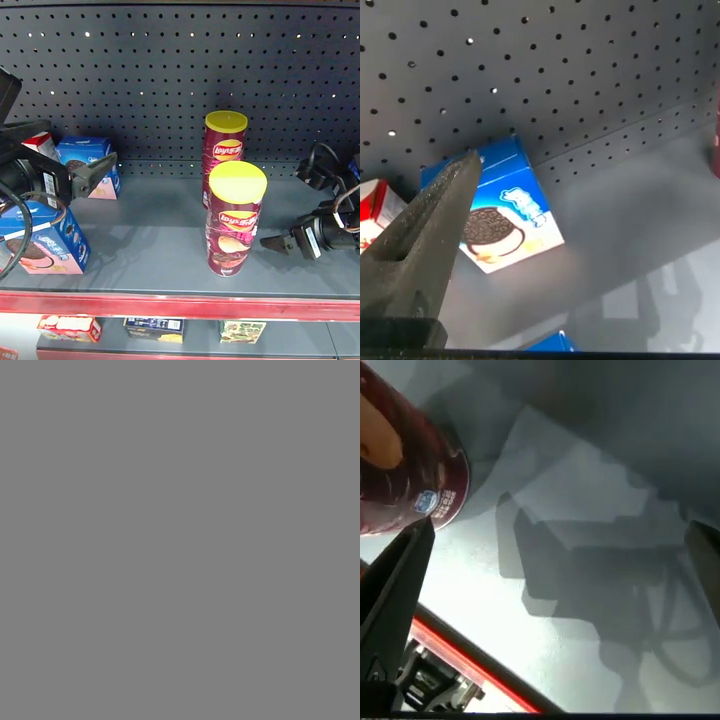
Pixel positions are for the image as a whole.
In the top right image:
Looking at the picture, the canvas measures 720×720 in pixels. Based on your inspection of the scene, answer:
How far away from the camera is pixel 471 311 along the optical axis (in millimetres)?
354

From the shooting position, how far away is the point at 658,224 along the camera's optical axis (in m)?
0.354

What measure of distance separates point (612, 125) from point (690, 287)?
0.659 ft

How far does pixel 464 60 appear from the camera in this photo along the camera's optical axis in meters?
0.288

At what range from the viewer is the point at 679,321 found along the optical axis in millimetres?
280

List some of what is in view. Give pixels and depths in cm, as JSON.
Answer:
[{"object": "blue cookie box", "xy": [502, 216], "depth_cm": 30.5}]

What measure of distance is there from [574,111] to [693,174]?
17.1 cm

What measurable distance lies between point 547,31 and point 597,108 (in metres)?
0.106

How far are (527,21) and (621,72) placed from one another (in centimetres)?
11.5

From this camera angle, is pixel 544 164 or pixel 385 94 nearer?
pixel 385 94

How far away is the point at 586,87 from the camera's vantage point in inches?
13.34

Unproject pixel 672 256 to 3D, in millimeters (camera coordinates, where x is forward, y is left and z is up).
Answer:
(325, -139, -80)

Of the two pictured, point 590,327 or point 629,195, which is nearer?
point 590,327

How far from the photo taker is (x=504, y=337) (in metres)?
0.324

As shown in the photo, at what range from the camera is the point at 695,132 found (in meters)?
0.428

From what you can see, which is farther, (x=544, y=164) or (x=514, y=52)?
(x=544, y=164)

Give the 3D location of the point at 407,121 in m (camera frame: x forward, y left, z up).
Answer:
(0.312, 0.120, 0.054)

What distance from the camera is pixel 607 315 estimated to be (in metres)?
0.305
